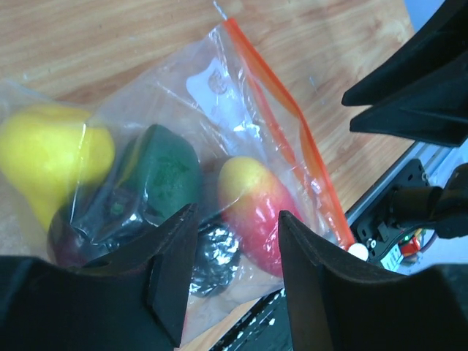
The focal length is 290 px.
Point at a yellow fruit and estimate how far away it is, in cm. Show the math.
Position in the image: (51, 153)
Edges: (14, 186), (86, 122)
Size in the image = sqrt((86 - 14)^2 + (186 - 122)^2) = 96 px
Physical size: about 5.8 cm
Distance = focal length * physical size / size in the image = 290 * 5.8 / 96 = 17.5 cm
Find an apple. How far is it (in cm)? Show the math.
Position in the image: (252, 195)
Edges: (233, 230), (291, 197)
Size in the image = sqrt((291 - 233)^2 + (230 - 197)^2) = 67 px
Physical size: about 5.1 cm
Distance = focal length * physical size / size in the image = 290 * 5.1 / 67 = 22.1 cm
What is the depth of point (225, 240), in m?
0.203
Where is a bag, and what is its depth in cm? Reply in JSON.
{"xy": [207, 131], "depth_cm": 28.7}
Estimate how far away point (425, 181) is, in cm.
48.4
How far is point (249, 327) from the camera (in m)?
0.312
